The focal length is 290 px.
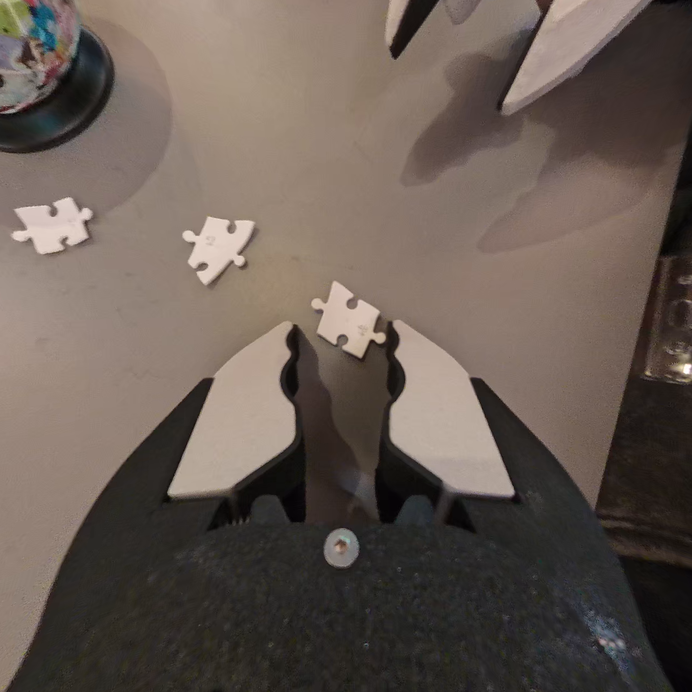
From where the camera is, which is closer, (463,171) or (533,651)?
(533,651)

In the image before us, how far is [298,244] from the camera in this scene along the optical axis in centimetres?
15.3

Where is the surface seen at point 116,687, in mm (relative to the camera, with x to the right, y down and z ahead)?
(-29, 43, 36)

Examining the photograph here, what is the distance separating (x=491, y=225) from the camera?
15.4cm

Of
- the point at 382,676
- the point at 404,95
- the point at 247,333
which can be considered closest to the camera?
the point at 382,676

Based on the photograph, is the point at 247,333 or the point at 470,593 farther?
the point at 247,333

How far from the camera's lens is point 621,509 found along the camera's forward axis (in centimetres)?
16.1

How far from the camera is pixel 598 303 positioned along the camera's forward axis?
147 mm

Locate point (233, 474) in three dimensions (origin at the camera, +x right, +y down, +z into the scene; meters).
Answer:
(-0.025, 0.029, 0.064)

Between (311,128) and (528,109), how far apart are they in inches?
4.86

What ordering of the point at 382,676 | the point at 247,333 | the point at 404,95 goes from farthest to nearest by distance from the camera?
1. the point at 404,95
2. the point at 247,333
3. the point at 382,676

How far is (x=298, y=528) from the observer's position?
5.2 centimetres

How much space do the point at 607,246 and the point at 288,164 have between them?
17.5 cm

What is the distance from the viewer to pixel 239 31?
173mm

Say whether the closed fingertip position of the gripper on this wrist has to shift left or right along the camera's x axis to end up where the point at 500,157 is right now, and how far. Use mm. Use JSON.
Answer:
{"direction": "right", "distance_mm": 87}

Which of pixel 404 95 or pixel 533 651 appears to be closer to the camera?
pixel 533 651

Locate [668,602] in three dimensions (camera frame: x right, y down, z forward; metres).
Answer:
(0.174, 0.139, 0.157)

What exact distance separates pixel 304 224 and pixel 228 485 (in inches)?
5.22

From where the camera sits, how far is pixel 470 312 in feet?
0.48

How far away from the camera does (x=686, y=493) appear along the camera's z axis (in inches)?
6.11

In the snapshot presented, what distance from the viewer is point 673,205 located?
0.521 feet

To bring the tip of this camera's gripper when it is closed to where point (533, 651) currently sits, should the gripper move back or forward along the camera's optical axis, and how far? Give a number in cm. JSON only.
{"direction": "back", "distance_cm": 10.4}

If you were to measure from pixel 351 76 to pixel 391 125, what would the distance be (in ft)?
0.13

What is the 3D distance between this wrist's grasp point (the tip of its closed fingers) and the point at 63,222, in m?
0.16

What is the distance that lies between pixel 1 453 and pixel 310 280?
0.17 meters

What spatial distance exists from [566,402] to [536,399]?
0.047 feet

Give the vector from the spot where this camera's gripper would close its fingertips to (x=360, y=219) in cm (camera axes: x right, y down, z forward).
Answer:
(0.9, -5.8, 1.2)
